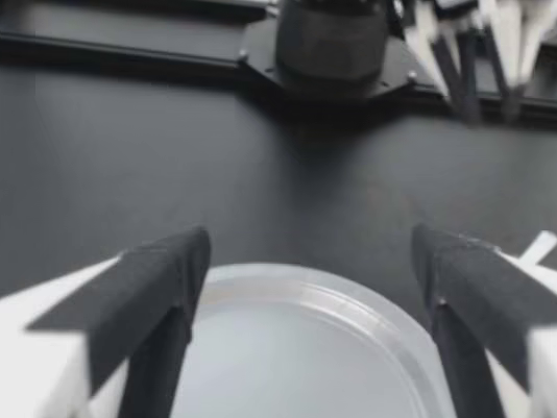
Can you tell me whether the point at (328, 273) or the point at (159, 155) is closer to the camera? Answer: point at (328, 273)
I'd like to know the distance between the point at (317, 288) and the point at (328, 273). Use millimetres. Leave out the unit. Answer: 18
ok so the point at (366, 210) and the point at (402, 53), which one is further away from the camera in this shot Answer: point at (402, 53)
